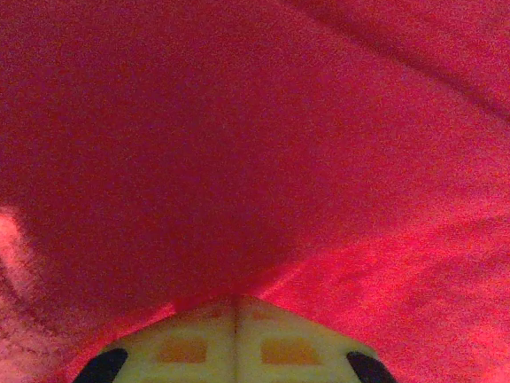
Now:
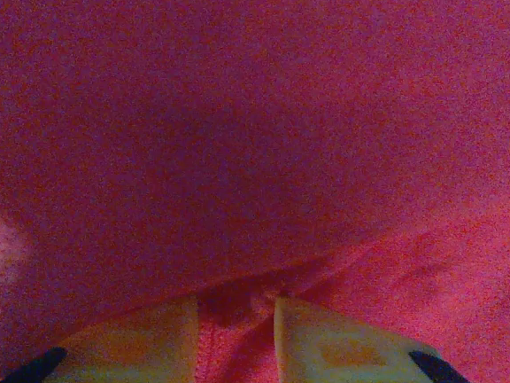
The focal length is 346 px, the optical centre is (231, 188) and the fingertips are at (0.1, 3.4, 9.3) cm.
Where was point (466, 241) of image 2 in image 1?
[380, 253]
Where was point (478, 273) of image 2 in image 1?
[389, 278]
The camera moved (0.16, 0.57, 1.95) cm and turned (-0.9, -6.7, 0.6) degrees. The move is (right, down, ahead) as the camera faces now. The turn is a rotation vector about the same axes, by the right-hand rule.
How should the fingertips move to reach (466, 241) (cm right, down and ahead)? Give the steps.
Same point in image 1: (380, 253)
Lens distortion: small
Without the rotation = (380, 253) rotated by (0.9, 6.7, -0.6) degrees = (431, 249)
Disparity in x = 431 - 466 = -35 px
Pixels from centre = 431 - 231 = 200 px
Depth = (focal length * move right - pixels from centre * move ahead) / disparity = (346 * 0.16 - 200 * 1.95) / (-35) = (55.36 - 390) / (-35) = -334.64 / (-35) = 9.6 cm
Right of the camera = (x - centre x) * depth / focal length = (466 - 231) * 9.6 / 346 = 6.5 cm
Down from the camera = (y - centre y) * depth / focal length = (241 - 188) * 9.6 / 346 = 1.5 cm
From the fingertips = (right, down, depth) - fingertips = (6.5, 1.5, 9.6) - (0.1, 3.4, 9.3) = (6.4, -1.9, 0.3) cm
Between the fingers? no
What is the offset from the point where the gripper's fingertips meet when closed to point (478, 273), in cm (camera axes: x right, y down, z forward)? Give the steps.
Same point in image 1: (389, 278)
Lens distortion: small
Without the rotation = (389, 278) rotated by (0.9, 6.7, -0.6) degrees = (441, 276)
Disparity in x = 441 - 478 = -37 px
Pixels from centre = 441 - 231 = 210 px
Depth = (focal length * move right - pixels from centre * move ahead) / disparity = (346 * 0.16 - 210 * 1.95) / (-37) = (55.36 - 409.5) / (-37) = -354.14 / (-37) = 9.6 cm
Right of the camera ~ 7.0 cm
Down from the camera ~ 2.4 cm
From the fingertips = (right, down, depth) - fingertips = (7.0, 2.4, 9.6) - (0.1, 3.4, 9.3) = (6.9, -1.0, 0.3) cm
Between the fingers? no
